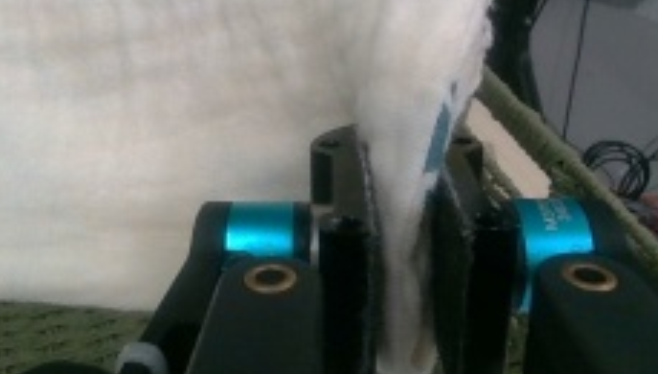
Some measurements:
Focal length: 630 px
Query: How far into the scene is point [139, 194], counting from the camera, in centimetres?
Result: The camera is 16.1 cm from point [139, 194].
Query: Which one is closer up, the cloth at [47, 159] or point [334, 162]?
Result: Point [334, 162] is closer.
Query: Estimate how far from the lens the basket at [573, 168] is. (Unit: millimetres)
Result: The camera is 274 mm from the basket at [573, 168].
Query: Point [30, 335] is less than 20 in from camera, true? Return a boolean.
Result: true
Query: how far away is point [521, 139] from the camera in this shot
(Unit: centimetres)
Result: Roughly 30.2 cm from the viewpoint.
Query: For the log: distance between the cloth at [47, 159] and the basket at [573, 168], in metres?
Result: It's about 0.213 m.
